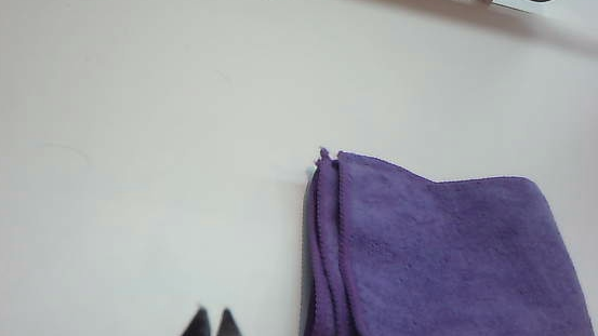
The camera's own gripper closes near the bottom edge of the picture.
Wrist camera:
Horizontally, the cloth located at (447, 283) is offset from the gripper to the right.
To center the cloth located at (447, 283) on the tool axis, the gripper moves 10.1 centimetres to the right and 10.6 centimetres down.
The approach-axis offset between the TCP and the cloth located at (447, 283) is 11.5 centimetres.
